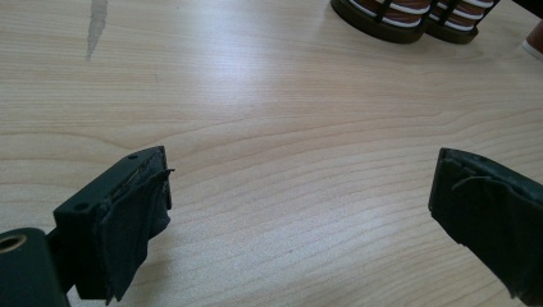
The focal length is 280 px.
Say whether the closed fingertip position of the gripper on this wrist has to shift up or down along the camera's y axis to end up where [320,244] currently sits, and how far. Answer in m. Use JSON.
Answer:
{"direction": "down", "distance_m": 0.033}

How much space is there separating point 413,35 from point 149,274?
30.9 centimetres

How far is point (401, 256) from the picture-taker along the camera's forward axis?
0.423ft

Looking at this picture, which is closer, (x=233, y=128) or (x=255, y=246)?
(x=255, y=246)

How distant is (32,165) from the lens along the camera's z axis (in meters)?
0.112

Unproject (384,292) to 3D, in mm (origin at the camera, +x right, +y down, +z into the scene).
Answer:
(48, 58, 116)

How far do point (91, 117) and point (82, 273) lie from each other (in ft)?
0.317

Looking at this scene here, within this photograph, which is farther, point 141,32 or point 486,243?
point 141,32

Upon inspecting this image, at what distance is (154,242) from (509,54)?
1.490ft

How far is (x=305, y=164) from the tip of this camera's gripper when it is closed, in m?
0.037

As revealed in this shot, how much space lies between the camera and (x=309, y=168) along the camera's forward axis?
0.488 ft

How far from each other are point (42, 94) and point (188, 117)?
7.0 centimetres

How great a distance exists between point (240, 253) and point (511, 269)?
84 mm

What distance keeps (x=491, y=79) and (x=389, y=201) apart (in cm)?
23.8

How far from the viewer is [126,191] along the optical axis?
0.223 feet

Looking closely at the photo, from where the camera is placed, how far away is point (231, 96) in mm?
168

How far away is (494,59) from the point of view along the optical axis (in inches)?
12.88

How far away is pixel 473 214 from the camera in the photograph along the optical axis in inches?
2.96

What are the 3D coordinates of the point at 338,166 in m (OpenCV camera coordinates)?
(0.037, 0.007, 0.154)

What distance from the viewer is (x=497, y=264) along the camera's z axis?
0.071 meters

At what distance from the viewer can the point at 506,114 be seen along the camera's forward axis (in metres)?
0.246

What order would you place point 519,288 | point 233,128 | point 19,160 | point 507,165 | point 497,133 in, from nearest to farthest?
point 519,288 → point 19,160 → point 233,128 → point 507,165 → point 497,133

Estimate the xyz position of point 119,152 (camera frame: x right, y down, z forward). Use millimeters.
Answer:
(-69, 0, 126)

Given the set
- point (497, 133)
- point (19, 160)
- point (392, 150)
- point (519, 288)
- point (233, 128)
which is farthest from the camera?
point (497, 133)

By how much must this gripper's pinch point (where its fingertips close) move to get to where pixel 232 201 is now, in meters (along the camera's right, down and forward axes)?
(-0.027, 0.014, 0.012)

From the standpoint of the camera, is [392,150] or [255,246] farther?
[392,150]

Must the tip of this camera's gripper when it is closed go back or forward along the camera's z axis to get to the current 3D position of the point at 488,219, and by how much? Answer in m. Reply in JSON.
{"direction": "back", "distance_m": 0.042}
